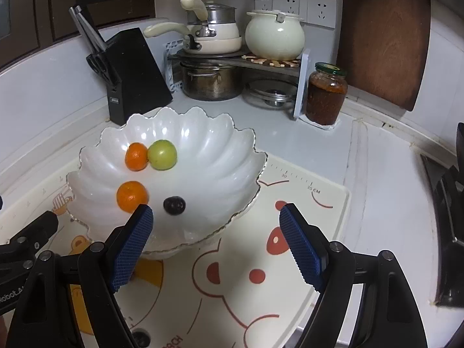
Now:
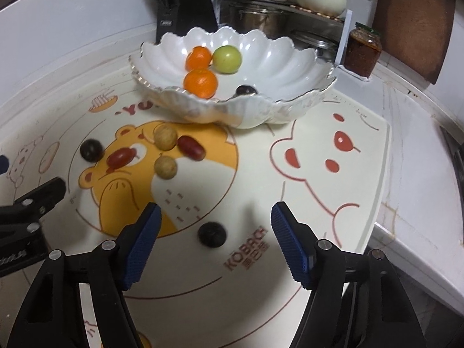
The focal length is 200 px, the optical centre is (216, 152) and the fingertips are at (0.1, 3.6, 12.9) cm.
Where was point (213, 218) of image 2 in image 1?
[141, 327]
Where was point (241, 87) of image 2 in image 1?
[167, 200]
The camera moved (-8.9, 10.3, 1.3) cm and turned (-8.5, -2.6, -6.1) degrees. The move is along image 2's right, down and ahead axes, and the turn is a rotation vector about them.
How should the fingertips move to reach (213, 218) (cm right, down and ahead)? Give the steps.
In image 1: (141, 327)
Lens distortion: too large to triangulate
Estimated depth ≈ 15.9 cm
Right of the camera ≈ -0.2 cm
Down from the camera ≈ 5.5 cm
Offset = (right, down, depth) − fingertips = (-0.2, 5.5, 15.9) − (0.1, 3.6, 12.9) = (-0.3, 1.9, 3.0) cm
Would closing now pinch that exact spot? no
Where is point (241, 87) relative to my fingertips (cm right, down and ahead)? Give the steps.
In image 1: (167, 200)
Lens distortion: too large to triangulate
Estimated depth ≈ 24.9 cm
Right of the camera ≈ 3.3 cm
Down from the camera ≈ -8.4 cm
Offset = (right, down, depth) − fingertips = (3.3, -8.4, 24.9) − (0.1, 3.6, 12.9) = (3.2, -12.0, 12.0) cm
Would closing now pinch that exact spot? no
